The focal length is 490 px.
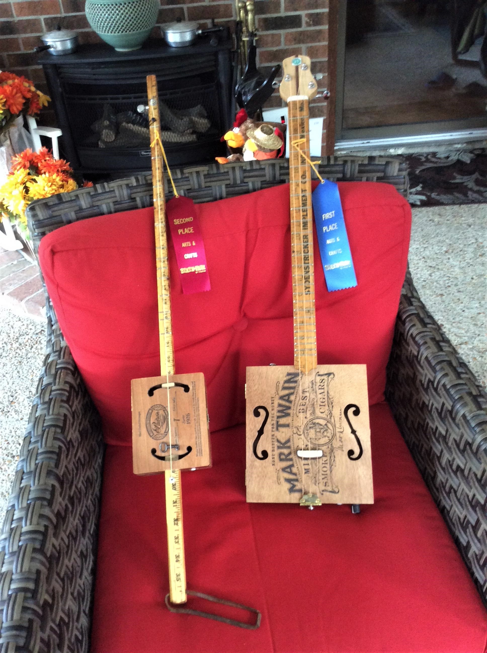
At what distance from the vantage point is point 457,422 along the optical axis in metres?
0.87

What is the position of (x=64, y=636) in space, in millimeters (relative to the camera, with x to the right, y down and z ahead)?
(-260, 451, 713)

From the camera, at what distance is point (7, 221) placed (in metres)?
2.05

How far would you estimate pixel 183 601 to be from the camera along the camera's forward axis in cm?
80

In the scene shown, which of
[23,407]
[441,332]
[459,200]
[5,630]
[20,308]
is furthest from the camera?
[459,200]

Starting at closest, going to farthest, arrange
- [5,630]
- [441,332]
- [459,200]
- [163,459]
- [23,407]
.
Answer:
[5,630] < [163,459] < [441,332] < [23,407] < [459,200]

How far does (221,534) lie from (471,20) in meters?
3.46

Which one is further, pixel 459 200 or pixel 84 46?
pixel 459 200

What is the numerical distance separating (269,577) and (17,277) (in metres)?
1.75

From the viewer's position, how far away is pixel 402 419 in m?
1.09

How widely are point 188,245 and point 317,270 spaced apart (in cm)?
26

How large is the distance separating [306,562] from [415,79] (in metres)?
3.36

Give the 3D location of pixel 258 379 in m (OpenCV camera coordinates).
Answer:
(0.03, 0.11, 0.98)

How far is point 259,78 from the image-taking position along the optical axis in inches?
58.0

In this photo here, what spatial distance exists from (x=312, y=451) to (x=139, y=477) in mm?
359

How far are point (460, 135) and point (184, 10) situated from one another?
2008mm

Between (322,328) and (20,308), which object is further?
(20,308)

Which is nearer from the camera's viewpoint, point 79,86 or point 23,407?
point 23,407

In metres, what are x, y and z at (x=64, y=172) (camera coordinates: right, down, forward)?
(-0.63, -0.54, 1.71)

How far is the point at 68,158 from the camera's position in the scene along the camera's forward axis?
7.81 feet

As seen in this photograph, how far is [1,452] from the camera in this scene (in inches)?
61.8

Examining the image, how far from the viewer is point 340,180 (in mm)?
1067

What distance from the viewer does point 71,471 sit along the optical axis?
869 mm
